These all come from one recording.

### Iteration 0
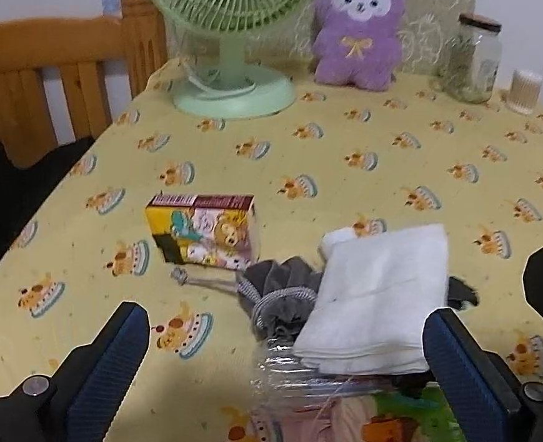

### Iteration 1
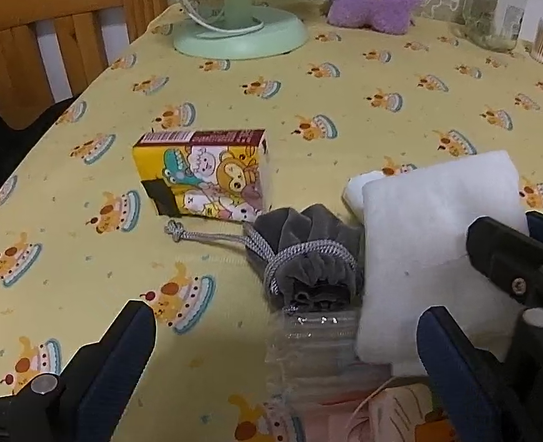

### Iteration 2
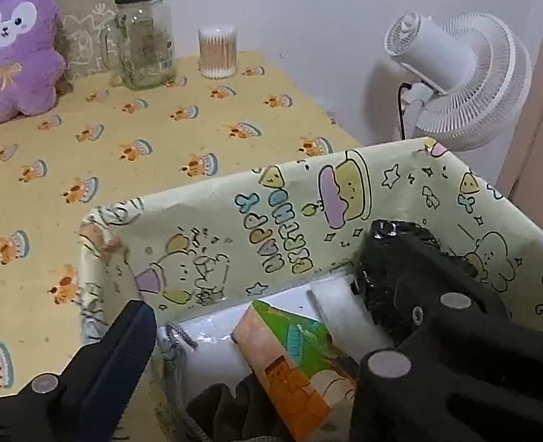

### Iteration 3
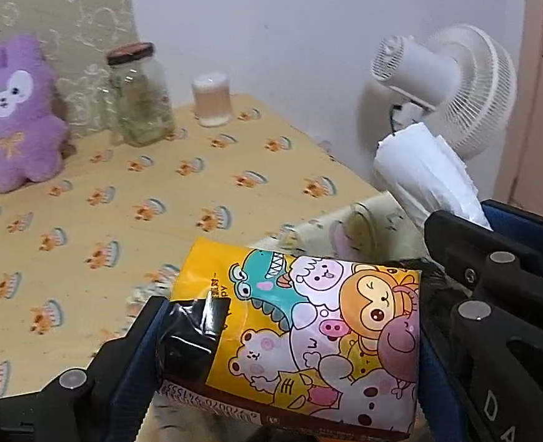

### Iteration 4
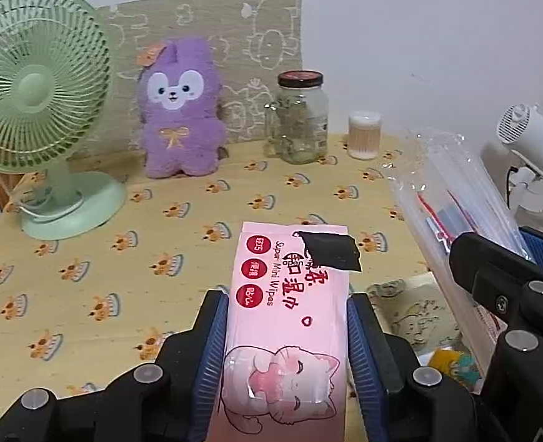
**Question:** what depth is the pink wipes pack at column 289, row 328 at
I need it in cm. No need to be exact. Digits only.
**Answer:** 11

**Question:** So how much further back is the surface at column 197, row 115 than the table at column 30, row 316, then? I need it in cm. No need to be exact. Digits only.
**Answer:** 21

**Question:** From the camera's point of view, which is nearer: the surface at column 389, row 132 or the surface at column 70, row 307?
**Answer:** surface at column 70, row 307

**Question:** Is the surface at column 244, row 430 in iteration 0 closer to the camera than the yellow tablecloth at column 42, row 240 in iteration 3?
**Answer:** yes

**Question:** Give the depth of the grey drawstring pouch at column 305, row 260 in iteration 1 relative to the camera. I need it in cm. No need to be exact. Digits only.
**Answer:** 16

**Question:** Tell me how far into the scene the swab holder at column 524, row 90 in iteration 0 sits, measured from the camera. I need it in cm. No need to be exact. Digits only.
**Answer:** 51

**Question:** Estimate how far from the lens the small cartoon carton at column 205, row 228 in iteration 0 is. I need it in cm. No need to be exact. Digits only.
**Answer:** 25

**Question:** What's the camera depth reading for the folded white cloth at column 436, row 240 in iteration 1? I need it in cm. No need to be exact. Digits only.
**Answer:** 14

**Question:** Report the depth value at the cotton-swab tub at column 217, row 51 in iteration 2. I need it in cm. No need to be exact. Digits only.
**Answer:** 50

